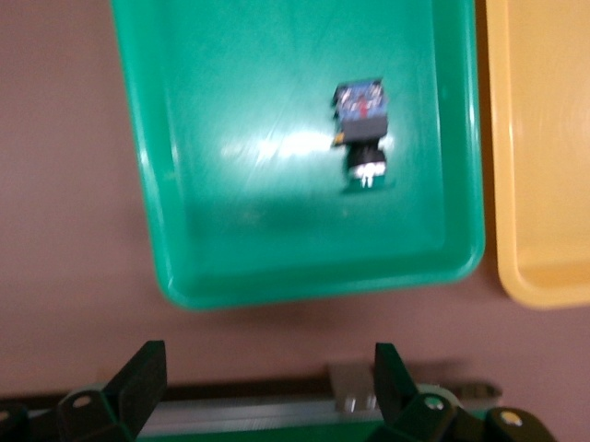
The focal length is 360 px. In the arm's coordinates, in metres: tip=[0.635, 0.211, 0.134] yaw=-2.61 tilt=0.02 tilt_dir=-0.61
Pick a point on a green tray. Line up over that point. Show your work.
Green tray: pixel (259, 220)
Spot straight below the gripper: (283, 283)
Error right in the picture ≈ -0.020 m
Error up in the picture ≈ 0.049 m
Picture right, in the arm's axes = (cos(yaw), sin(yaw)) = (cos(-2.61), sin(-2.61)) = (-0.862, -0.507)
Picture up, in the arm's axes = (-sin(yaw), cos(yaw)) = (0.507, -0.862)
Move = error right · picture right + error up · picture up = -0.020 · (-0.862, -0.507) + 0.049 · (0.507, -0.862) = (0.042, -0.032) m
Goal = tip + move = (0.635, 0.211) + (0.042, -0.032) = (0.677, 0.179) m
Length of the move = √(0.042² + (-0.032)²) = 0.053 m
Lined up before the move (within 0.02 m)? 0.053 ≥ 0.02, so no
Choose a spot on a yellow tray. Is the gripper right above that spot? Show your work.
Yellow tray: pixel (537, 37)
Spot straight below the gripper: (283, 283)
Error right in the picture ≈ 0.197 m
Error up in the picture ≈ 0.188 m
Picture right, in the arm's axes = (cos(yaw), sin(yaw)) = (cos(-2.61), sin(-2.61)) = (-0.862, -0.507)
Picture up, in the arm's axes = (-sin(yaw), cos(yaw)) = (0.507, -0.862)
Move = error right · picture right + error up · picture up = 0.197 · (-0.862, -0.507) + 0.188 · (0.507, -0.862) = (-0.074, -0.262) m
Goal = tip + move = (0.635, 0.211) + (-0.074, -0.262) = (0.561, -0.051) m
Length of the move = √((-0.074)² + (-0.262)²) = 0.272 m
Lined up (within 0.02 m)? 0.272 ≥ 0.02, so no
